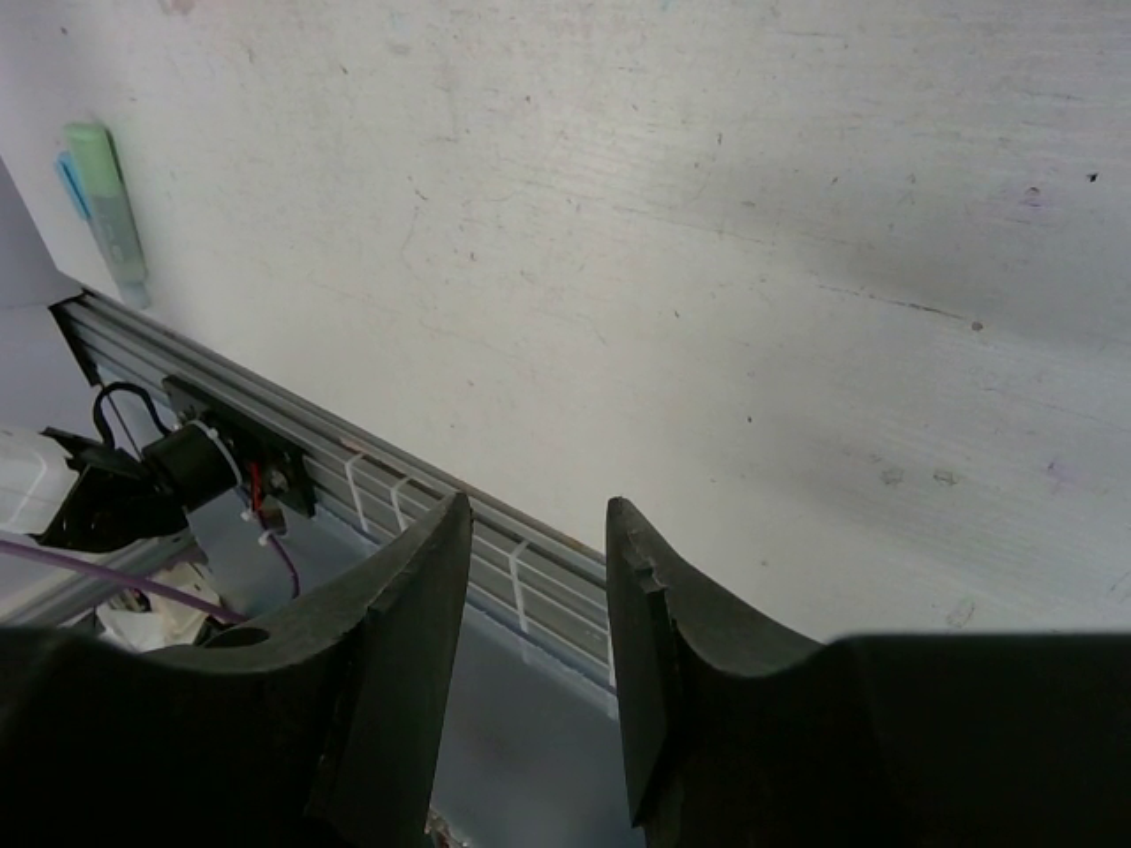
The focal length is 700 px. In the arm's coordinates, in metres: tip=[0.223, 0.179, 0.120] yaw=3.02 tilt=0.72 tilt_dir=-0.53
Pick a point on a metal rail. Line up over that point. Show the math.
Metal rail: at (354, 469)
Where the gripper would land: (762, 333)
Gap right in the image ≈ -0.267 m
Gap up in the image ≈ -0.192 m
Image right, in the arm's axes = (cos(yaw), sin(yaw)) = (cos(3.02), sin(3.02)) = (-0.993, 0.121)
Image up, in the arm's axes = (-sin(yaw), cos(yaw)) = (-0.121, -0.993)
Move = gap right × image right + gap up × image up = -0.267 × (-0.993, 0.121) + (-0.192) × (-0.121, -0.993) = (0.288, 0.158) m
New position = tip + move = (0.223, 0.179) + (0.288, 0.158) = (0.511, 0.337) m
Length of the move = √(0.288² + 0.158²) = 0.328 m
Lined up before the move (within 0.02 m)? 0.328 ≥ 0.02, so no
